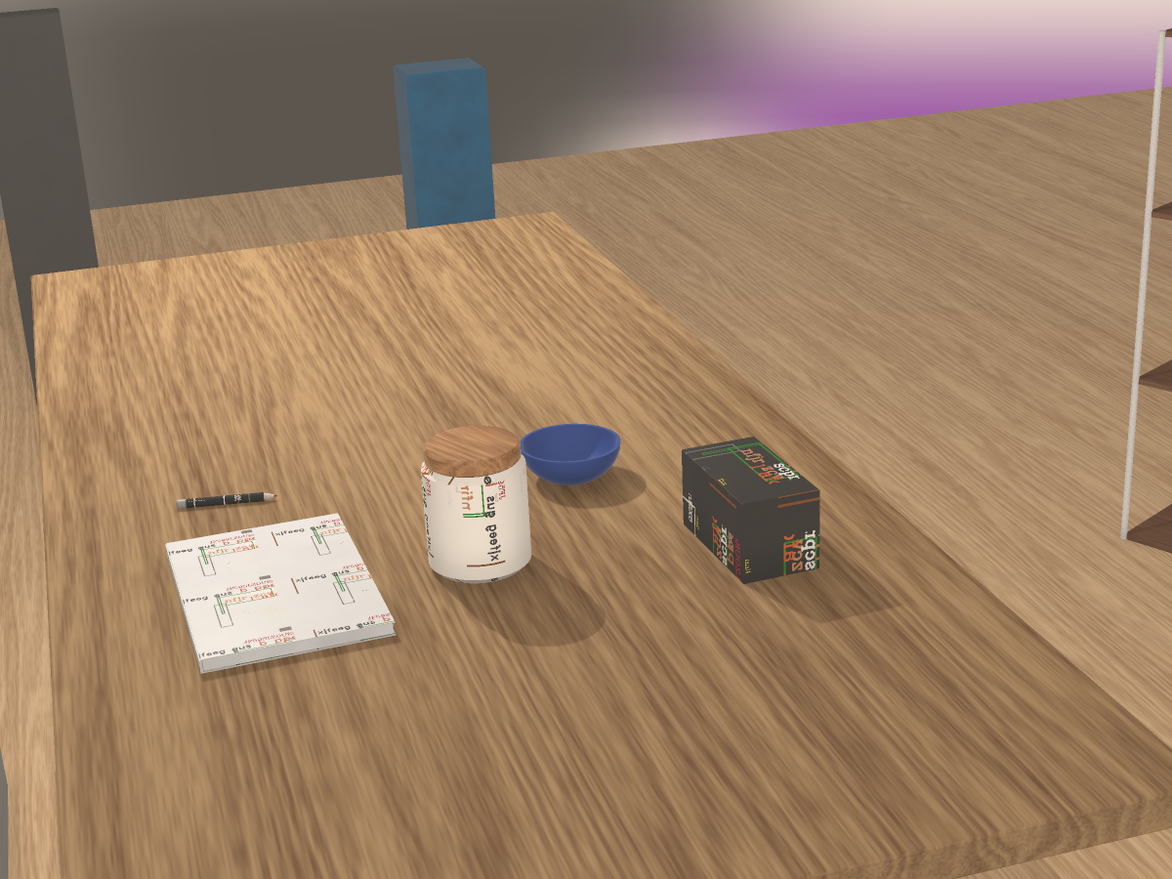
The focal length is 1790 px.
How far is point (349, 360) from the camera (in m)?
2.039
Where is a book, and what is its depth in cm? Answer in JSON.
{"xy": [275, 592], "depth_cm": 147.8}
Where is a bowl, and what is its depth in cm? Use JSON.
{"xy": [570, 452], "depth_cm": 173.1}
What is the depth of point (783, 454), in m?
1.730
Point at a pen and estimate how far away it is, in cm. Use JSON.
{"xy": [223, 500], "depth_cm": 167.4}
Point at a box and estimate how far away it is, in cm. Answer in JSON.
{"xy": [751, 509], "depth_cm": 145.7}
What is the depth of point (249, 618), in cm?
143.7
